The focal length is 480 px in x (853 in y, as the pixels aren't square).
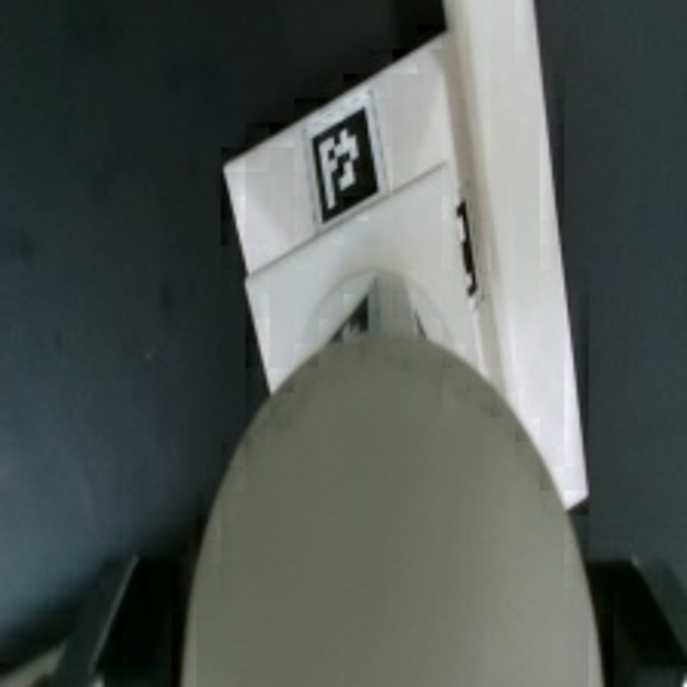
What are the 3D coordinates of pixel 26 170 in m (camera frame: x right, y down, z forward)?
(-0.122, -0.036, 0.184)

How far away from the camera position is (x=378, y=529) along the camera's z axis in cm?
6.6

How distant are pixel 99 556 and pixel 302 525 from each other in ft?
0.597

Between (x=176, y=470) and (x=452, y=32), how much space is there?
0.148 m

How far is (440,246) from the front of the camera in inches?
5.13

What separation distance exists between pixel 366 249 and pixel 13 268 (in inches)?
5.86

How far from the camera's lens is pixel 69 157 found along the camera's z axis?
0.184 m

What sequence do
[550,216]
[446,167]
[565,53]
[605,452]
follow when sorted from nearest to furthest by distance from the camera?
[446,167], [550,216], [565,53], [605,452]

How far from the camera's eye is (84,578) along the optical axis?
0.699 feet

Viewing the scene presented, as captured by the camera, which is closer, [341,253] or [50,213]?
[341,253]

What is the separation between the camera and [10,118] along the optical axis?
18.1cm

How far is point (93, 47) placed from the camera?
0.178m

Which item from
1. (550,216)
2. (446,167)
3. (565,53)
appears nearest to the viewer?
(446,167)

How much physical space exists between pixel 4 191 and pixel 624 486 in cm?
26.4

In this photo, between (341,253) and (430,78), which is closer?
(341,253)

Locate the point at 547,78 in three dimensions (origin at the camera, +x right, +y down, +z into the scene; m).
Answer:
(0.076, -0.056, 0.185)

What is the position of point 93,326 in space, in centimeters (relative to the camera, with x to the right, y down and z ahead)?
(-10.2, -0.3, 19.5)

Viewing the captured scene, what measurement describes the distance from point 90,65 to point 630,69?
20.2cm

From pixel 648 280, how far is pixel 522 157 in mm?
80

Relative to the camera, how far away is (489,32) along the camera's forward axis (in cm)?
15.2

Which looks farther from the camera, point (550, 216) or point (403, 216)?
point (550, 216)

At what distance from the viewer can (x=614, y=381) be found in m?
0.206

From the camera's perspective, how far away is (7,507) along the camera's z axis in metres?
0.207
